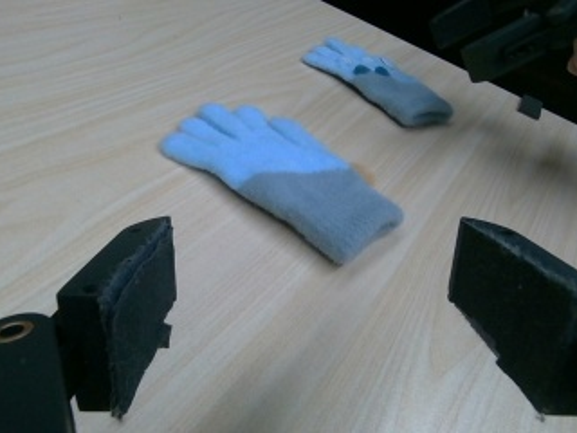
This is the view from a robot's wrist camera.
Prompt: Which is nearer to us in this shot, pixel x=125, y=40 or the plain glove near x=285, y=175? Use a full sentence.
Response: Checking pixel x=125, y=40 against the plain glove near x=285, y=175, the one with less depth is the plain glove near x=285, y=175.

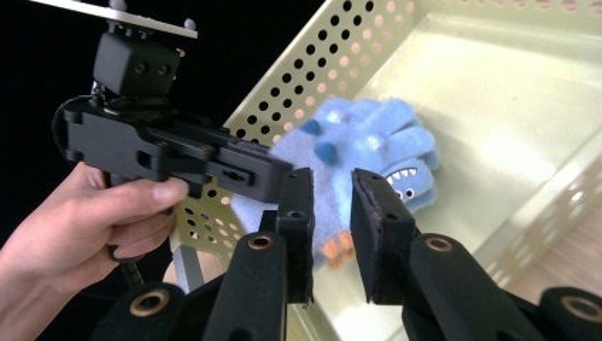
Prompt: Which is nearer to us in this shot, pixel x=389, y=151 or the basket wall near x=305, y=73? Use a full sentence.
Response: Checking pixel x=389, y=151 against the basket wall near x=305, y=73, the one with less depth is pixel x=389, y=151.

